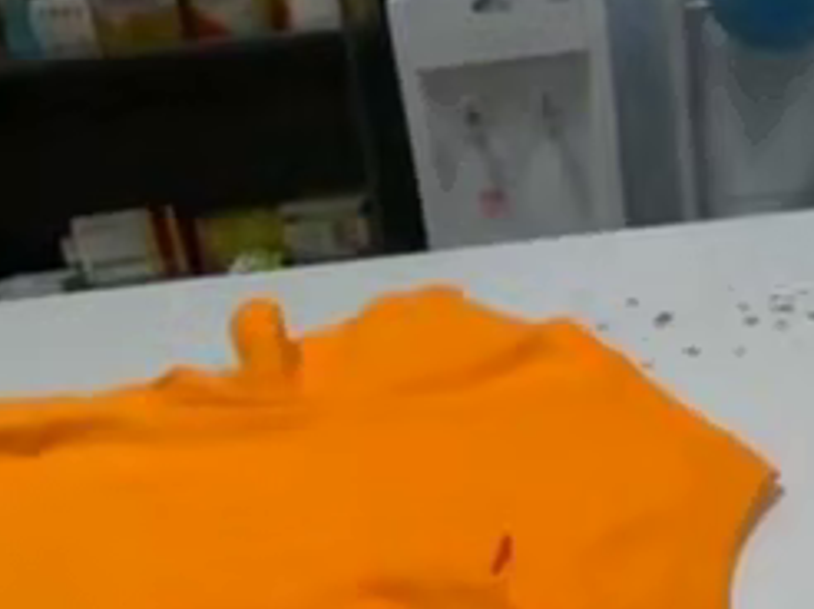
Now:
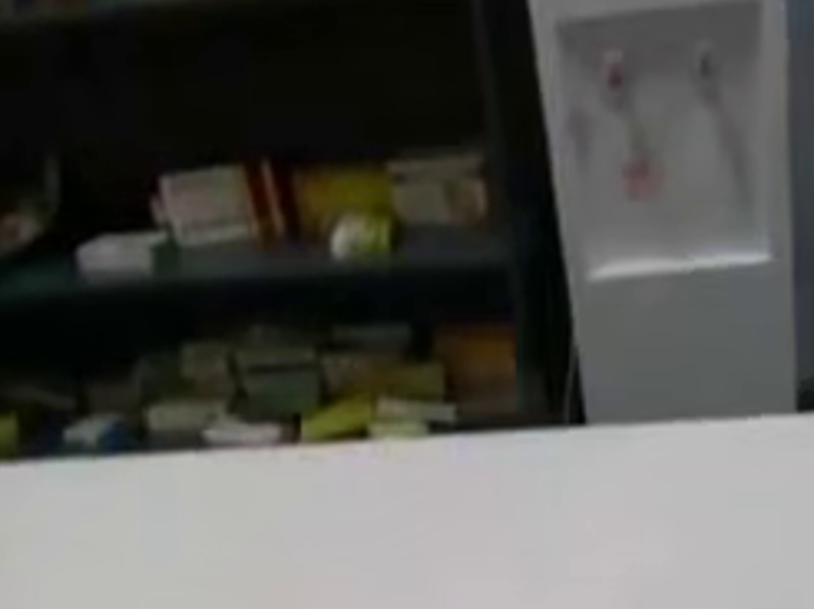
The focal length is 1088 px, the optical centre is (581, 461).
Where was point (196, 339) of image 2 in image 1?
hidden
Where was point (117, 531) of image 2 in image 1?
[57, 323]
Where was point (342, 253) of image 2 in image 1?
hidden
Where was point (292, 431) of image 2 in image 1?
hidden
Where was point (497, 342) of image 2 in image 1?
hidden
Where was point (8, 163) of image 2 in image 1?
out of view
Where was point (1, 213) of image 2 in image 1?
out of view
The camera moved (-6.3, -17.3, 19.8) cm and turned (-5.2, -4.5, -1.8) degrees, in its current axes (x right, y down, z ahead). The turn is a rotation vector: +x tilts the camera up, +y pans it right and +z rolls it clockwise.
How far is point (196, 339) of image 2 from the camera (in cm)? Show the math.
Same point in image 1: hidden, so can't triangulate
Estimated depth ≈ 192.1 cm
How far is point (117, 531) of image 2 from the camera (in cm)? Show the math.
Same point in image 1: (57, 323)
Lens distortion: small
Without the rotation = (57, 323) rotated by (5.2, 4.5, 1.8) degrees = (157, 213)
Shift in y = 213 - 531 = -318 px
Pixels from centre = 213 - 461 = -248 px
Depth = (focal length · move down - pixels from centre · move ahead) / shift = (1088 · (-17.3) - (-248) · 19.8) / (-318) = (-18822.4 - (-4910.4)) / (-318) = -13912 / (-318) = 43.7 cm
